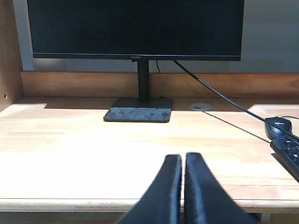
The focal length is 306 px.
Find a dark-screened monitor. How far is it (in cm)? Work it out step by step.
Position in the image: (132, 7)
Endpoints: (31, 41), (241, 41)
Size in the image = 241 - 31 = 210 px
Physical size ~ 54.4 cm
Depth = focal length * physical size / size in the image = 306 * 54.4 / 210 = 79.3 cm
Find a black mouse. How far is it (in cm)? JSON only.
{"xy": [280, 124], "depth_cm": 71.5}
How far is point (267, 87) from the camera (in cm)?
97.8
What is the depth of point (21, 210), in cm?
51.4
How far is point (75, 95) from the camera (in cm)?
102.6
